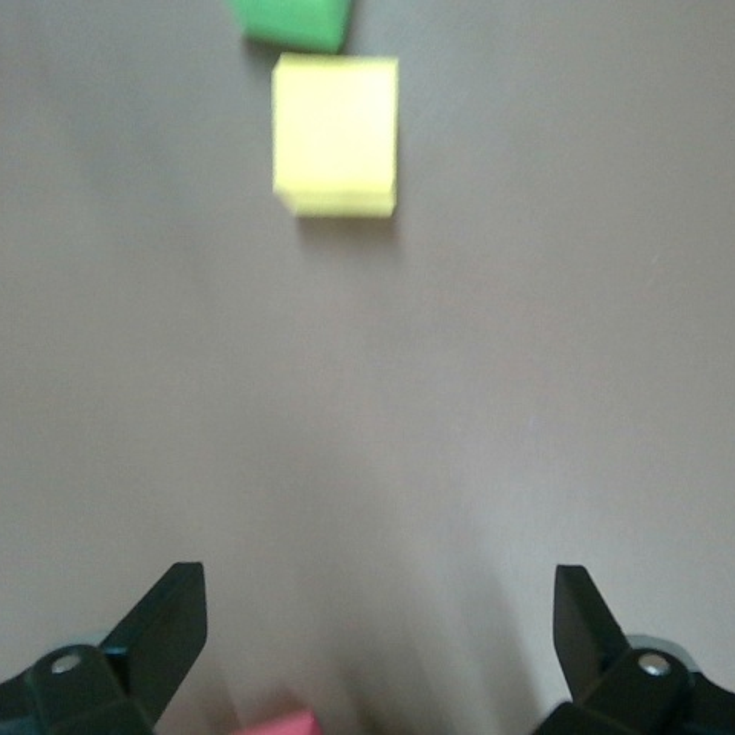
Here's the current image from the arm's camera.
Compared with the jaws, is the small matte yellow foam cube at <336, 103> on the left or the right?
left
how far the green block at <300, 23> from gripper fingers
32.0 centimeters
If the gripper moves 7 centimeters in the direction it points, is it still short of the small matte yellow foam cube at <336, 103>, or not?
yes
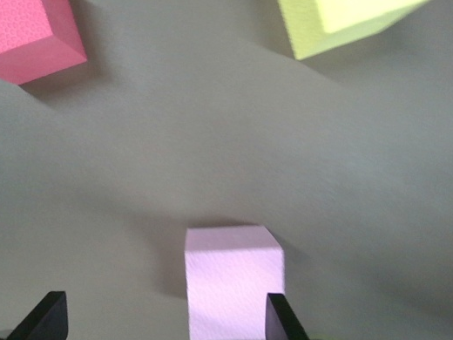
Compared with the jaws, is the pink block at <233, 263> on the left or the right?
right
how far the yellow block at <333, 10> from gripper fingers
18.9 centimeters
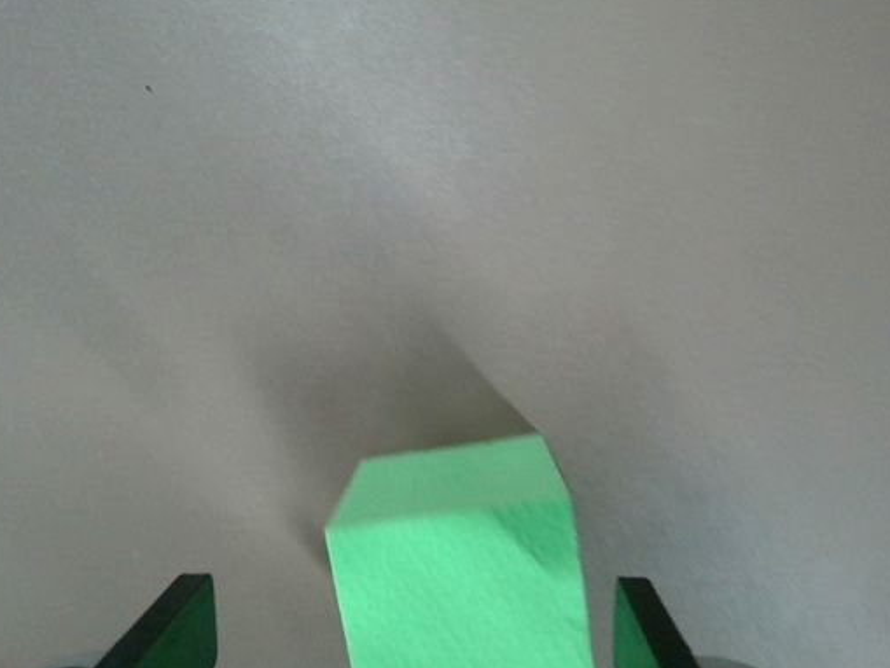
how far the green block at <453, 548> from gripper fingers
1.9 centimeters
